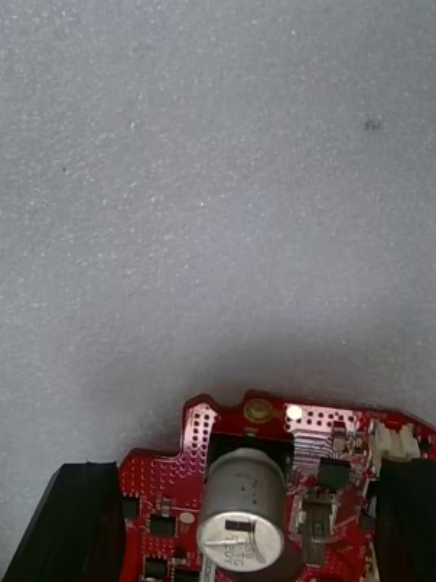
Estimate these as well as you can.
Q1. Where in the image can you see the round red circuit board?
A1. <280, 527>

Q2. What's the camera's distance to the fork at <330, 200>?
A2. not found

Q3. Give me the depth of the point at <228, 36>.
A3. 86 millimeters

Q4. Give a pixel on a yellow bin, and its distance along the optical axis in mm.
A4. not in view

